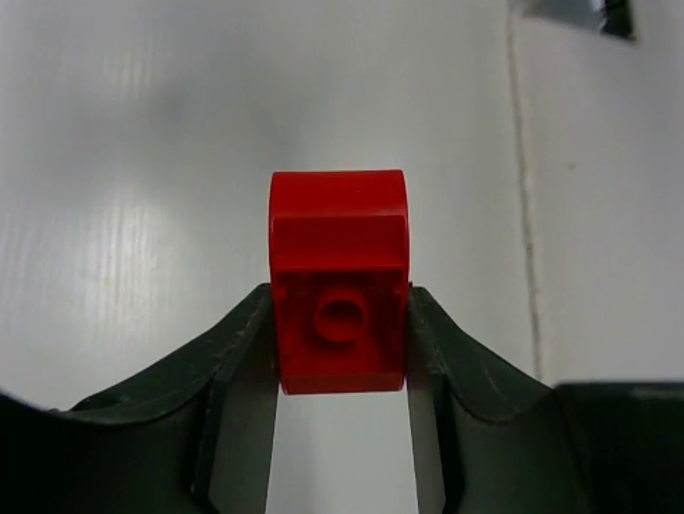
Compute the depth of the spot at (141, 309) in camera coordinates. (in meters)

0.296 meters

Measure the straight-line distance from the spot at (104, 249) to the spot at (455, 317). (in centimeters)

21.0 centimeters

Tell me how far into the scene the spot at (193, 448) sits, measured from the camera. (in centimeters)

7.5 centimeters

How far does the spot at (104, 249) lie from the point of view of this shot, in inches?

11.6 inches

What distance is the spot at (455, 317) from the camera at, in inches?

13.9 inches

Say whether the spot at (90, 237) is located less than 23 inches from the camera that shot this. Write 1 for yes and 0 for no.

1

